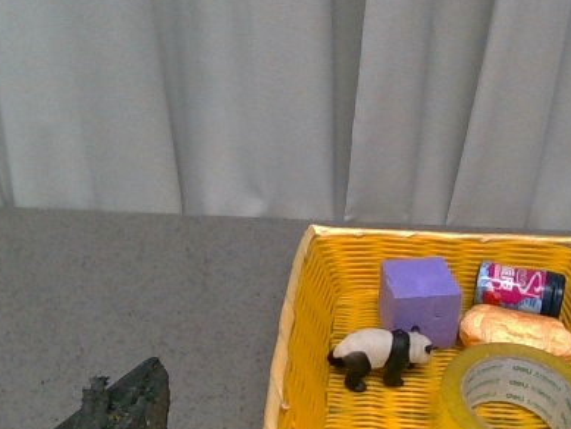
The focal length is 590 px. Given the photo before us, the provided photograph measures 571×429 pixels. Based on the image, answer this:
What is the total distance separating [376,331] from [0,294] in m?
0.376

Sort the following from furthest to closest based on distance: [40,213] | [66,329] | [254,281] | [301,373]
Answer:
[40,213]
[254,281]
[66,329]
[301,373]

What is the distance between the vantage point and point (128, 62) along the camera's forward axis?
0.656 meters

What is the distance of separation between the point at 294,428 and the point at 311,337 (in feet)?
0.371

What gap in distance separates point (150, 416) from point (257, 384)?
399mm

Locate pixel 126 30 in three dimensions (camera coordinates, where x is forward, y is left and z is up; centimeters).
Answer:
(64.2, 16.0, 18.7)

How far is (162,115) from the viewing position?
2.242 ft

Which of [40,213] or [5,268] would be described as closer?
[5,268]

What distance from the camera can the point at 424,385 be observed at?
0.463 meters

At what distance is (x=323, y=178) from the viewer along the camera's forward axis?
2.279ft

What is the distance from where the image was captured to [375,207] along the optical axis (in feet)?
2.319

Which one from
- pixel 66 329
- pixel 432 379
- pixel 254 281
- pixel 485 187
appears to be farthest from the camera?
pixel 485 187

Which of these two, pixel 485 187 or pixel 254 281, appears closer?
pixel 254 281

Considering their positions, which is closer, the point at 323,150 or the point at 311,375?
the point at 311,375

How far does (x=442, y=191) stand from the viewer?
0.693 meters

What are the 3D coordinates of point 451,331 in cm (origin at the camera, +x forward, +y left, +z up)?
(48.5, -14.2, -10.0)

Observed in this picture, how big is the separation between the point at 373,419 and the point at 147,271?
30.2 cm

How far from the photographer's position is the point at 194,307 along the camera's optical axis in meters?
0.567

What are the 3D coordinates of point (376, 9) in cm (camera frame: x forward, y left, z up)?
(58.5, -9.0, 19.9)

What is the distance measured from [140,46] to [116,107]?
7.5cm

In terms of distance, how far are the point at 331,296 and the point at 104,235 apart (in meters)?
0.287

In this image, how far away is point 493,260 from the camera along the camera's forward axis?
56.2cm

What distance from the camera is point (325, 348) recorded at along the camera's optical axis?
0.492m
